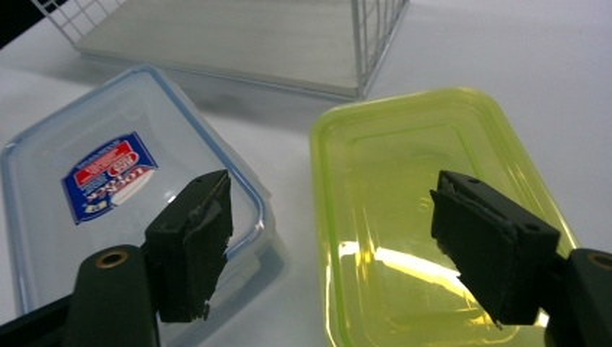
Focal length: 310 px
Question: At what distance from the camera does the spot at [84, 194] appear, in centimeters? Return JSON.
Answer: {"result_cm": 18.9}

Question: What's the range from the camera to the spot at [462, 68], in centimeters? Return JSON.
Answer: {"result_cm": 27.1}

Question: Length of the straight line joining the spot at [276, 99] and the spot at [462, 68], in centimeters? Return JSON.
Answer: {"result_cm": 16.7}

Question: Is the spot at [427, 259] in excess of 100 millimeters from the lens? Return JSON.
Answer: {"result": true}

